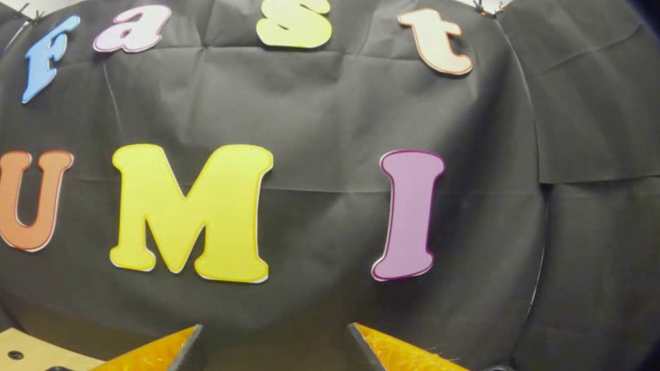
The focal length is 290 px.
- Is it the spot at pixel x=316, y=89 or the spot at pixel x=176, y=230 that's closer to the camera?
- the spot at pixel x=176, y=230
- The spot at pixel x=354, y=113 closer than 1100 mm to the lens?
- yes
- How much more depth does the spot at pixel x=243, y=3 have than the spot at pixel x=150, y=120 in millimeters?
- 102 mm
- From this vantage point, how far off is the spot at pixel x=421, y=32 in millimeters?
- 667 mm
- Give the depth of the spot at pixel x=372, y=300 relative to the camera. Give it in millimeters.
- 585 mm
